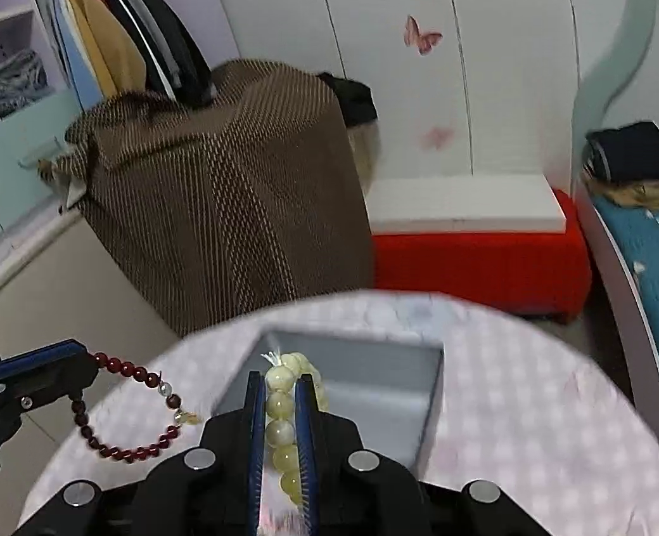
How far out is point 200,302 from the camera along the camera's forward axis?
89.0 cm

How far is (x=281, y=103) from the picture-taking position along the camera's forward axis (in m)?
0.792

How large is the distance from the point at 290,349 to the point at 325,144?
67.5 cm

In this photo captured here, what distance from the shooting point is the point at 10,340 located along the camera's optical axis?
1.975ft

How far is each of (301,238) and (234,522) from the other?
746 mm

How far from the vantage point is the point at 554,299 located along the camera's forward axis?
108.7cm

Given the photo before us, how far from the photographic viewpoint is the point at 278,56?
120.3 centimetres

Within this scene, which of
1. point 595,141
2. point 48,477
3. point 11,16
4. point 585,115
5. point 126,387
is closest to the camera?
point 48,477

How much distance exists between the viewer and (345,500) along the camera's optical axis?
67 mm

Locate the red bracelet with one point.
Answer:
(127, 414)

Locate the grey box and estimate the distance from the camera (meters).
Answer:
(361, 389), 0.317 meters

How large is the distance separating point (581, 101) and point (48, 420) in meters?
1.741

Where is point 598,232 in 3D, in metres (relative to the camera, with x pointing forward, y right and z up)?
(0.932, 0.782, 0.110)

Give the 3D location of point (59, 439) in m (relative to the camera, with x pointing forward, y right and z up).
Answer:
(0.697, -0.626, -0.404)

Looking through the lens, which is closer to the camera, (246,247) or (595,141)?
(246,247)

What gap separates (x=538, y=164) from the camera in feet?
3.912

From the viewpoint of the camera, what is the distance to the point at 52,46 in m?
0.727

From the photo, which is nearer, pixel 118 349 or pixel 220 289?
pixel 220 289

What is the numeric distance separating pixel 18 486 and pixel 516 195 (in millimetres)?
1560

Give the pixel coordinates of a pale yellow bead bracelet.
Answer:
[286, 433]
